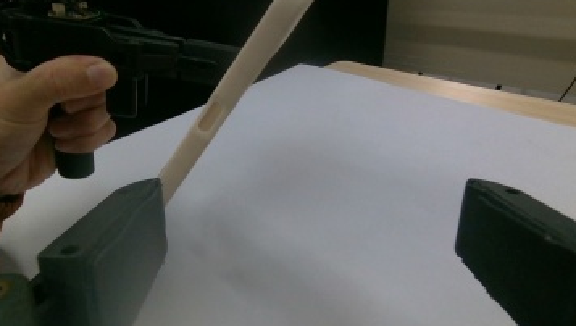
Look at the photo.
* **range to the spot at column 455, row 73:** 1.56 m
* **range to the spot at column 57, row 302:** 0.06 m
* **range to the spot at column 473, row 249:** 0.09 m
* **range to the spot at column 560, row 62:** 1.25 m
